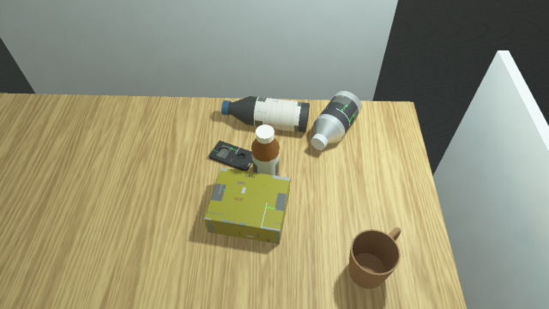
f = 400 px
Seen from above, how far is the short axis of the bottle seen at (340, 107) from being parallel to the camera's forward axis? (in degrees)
58
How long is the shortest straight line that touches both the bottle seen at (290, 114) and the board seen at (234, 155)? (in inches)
2.0
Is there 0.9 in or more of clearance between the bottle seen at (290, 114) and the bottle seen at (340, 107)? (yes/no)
No.
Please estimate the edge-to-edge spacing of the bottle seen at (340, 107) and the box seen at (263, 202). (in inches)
4.1
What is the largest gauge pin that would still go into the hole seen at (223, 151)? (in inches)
0.9
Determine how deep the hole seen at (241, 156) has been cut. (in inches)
0.2
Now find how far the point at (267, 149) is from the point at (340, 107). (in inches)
7.8
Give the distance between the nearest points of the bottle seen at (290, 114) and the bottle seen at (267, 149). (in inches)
3.1
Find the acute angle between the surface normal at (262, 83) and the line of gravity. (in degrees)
90
